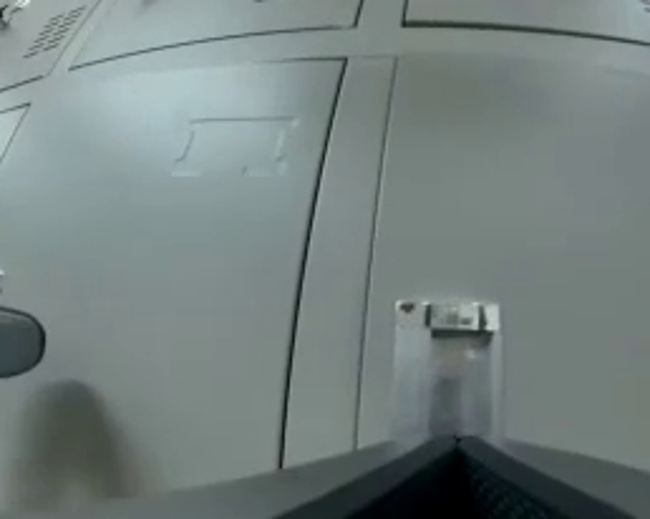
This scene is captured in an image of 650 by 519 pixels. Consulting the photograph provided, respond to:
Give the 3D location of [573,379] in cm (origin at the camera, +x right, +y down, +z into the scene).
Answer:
(9.7, 5.1, 12.8)

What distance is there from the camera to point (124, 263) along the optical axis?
21.1 centimetres

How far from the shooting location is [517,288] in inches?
5.77

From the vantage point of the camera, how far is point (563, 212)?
5.91 inches

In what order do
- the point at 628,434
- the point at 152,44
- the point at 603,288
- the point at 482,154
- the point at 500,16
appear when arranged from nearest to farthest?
the point at 628,434 < the point at 603,288 < the point at 482,154 < the point at 500,16 < the point at 152,44

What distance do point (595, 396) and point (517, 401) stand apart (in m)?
0.034

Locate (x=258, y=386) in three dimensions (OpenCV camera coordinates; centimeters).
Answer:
(-3.0, 5.4, 16.7)

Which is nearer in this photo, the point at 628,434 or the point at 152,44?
the point at 628,434

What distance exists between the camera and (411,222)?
0.171m

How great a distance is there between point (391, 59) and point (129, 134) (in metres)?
0.174

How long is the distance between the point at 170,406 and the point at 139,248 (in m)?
0.084

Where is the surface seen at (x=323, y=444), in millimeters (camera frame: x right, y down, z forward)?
(-4, 75, 152)

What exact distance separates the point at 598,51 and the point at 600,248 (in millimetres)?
139

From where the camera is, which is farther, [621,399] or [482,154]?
[482,154]

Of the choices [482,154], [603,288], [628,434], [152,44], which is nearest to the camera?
[628,434]

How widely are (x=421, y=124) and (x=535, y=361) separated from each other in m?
0.131

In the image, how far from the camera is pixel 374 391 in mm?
152

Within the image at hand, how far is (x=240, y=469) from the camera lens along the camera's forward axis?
15.8 centimetres

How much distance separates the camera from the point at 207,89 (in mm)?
240

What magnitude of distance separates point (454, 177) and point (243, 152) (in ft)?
0.380

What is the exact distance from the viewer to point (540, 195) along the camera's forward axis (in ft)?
0.513

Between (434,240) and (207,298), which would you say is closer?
(434,240)

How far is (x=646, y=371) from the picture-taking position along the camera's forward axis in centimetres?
11.7
